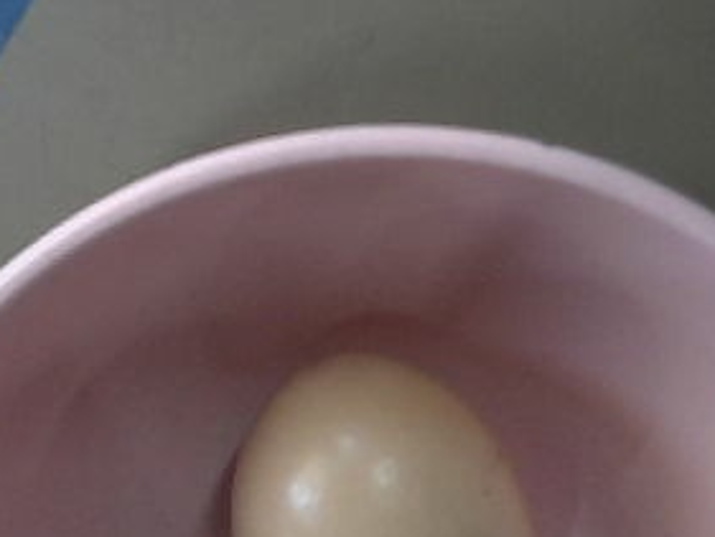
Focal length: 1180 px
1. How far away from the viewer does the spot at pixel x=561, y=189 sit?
13.1 centimetres, roughly.
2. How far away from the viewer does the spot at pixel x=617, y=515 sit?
18.6 centimetres, roughly.
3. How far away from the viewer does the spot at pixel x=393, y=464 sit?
17.1 centimetres, roughly.
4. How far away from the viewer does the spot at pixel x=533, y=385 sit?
18.3 centimetres, roughly.
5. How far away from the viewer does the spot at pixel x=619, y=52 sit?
18.1 centimetres, roughly.
